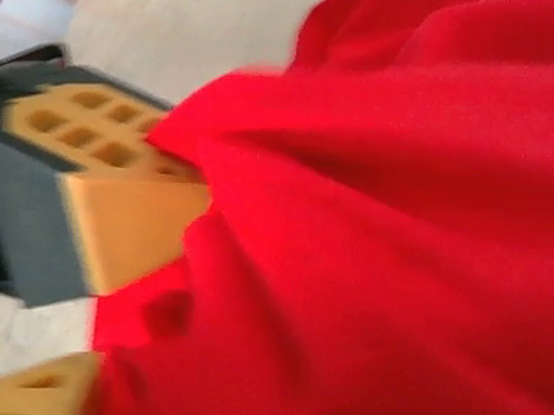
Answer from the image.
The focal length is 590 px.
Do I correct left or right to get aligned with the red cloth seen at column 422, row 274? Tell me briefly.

Looks like right.

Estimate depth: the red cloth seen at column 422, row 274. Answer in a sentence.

That's 0.073 metres.

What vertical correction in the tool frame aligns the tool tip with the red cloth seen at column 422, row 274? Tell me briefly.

0.028 metres up in the wrist view.

